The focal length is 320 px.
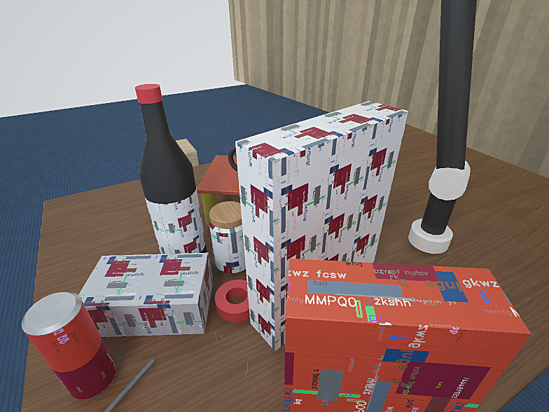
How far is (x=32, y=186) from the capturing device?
7.691ft

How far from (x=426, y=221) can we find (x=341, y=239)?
246mm

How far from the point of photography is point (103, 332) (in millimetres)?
436

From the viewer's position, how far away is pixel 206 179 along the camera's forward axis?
0.637 m

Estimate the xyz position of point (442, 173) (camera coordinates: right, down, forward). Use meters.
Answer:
(0.264, -0.052, 0.500)

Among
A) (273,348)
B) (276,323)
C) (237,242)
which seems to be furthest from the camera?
(237,242)

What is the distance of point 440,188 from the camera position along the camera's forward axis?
51.3 centimetres

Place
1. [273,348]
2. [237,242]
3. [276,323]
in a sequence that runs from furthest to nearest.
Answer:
[237,242]
[273,348]
[276,323]

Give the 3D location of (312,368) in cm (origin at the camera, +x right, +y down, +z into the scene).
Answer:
(3.0, 12.6, 24.6)

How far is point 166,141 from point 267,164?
21.2 centimetres

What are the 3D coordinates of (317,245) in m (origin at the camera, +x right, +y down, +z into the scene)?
(0.051, 0.046, 0.374)

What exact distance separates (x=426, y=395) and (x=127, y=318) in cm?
35.9

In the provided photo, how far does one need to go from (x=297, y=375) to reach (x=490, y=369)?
13.9 cm

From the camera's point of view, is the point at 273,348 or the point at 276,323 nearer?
the point at 276,323

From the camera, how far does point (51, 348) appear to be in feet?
1.027

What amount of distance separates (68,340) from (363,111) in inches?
15.83

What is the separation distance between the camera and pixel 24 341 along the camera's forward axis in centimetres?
129.0

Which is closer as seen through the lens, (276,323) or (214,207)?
(276,323)

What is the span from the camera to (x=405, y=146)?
976 millimetres

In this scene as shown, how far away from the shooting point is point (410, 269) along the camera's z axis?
0.249m

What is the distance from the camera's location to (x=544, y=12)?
6.520ft

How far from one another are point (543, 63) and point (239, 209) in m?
2.569
